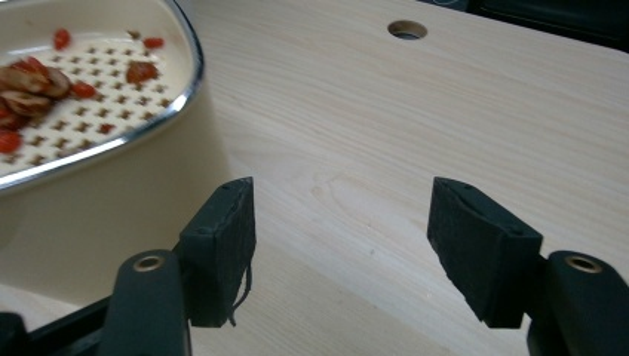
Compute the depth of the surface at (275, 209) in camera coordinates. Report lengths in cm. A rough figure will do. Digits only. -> 24
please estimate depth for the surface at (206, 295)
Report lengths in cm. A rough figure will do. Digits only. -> 7
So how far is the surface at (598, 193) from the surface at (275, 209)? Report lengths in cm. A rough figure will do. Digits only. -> 25
